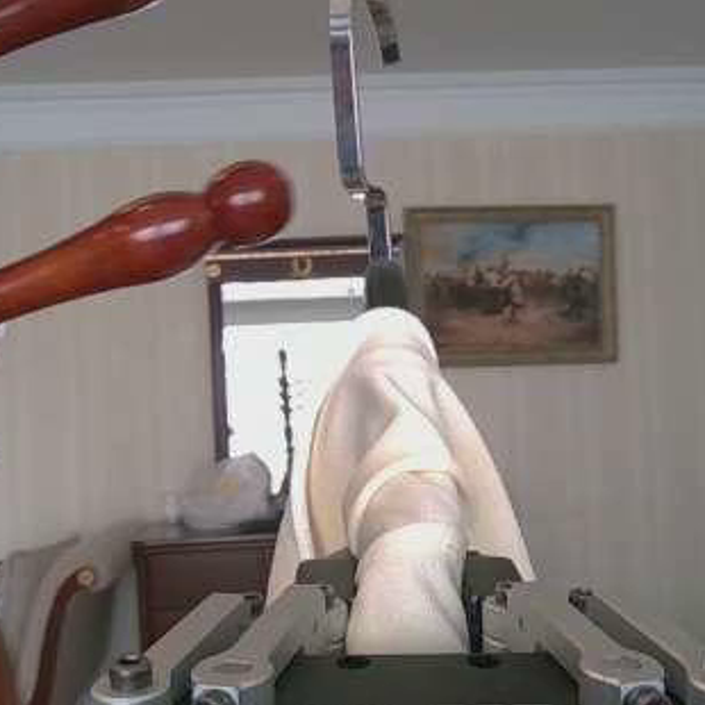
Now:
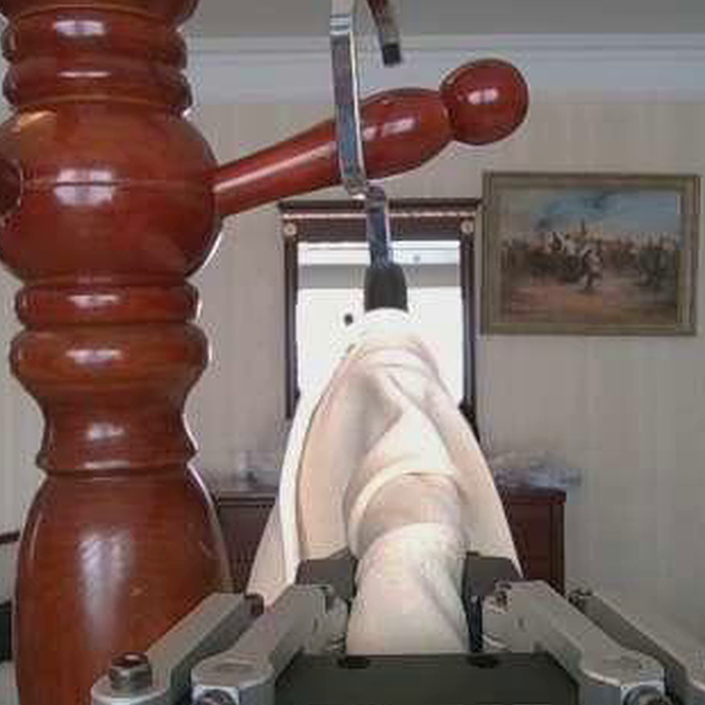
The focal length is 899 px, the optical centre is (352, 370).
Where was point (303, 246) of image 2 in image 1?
[228, 285]
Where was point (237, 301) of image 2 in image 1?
[162, 342]
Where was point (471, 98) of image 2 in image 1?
[235, 201]
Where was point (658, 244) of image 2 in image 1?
[577, 273]
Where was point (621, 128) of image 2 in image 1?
[537, 161]
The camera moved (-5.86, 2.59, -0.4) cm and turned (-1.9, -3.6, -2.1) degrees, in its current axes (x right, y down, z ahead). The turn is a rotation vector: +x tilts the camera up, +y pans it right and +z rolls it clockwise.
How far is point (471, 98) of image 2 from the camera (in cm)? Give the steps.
In image 1: (235, 201)
Lens distortion: small
With the camera's turn undone = (235, 201) rotated by (1.9, 3.6, 2.1) degrees = (298, 168)
Shift in x = 298 - 471 = -173 px
Pixels from centre = 298 - 352 = -54 px
Depth = (focal length · move right - pixels from centre · move ahead) / shift = (899 · (-5.86) - (-54) · (-0.4)) / (-173) = (-5268.14 - 21.6) / (-173) = -5289.74 / (-173) = 30.6 cm
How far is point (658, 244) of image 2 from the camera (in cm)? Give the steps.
In image 1: (577, 273)
Lens distortion: small
With the camera's turn undone = (577, 273) rotated by (1.9, 3.6, 2.1) degrees = (643, 250)
Shift in x = 643 - 658 = -15 px
Pixels from centre = 643 - 352 = 291 px
Depth = (focal length · move right - pixels from centre · move ahead) / shift = (899 · (-5.86) - 291 · (-0.4)) / (-15) = (-5268.14 - (-116.4)) / (-15) = -5151.74 / (-15) = 343.4 cm
